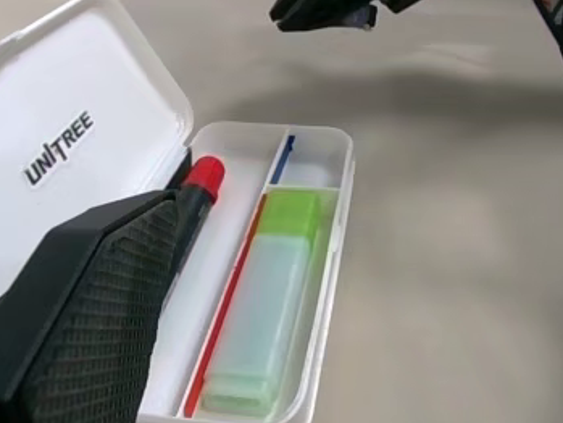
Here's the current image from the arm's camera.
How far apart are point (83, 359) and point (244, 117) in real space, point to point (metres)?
about 0.318 metres
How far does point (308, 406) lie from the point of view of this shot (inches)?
about 8.2 inches
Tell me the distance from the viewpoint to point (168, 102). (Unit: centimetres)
about 31.4 centimetres
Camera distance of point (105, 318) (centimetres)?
about 7.6 centimetres
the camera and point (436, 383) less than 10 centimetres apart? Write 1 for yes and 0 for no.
0
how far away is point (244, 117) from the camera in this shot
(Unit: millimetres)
about 380 millimetres
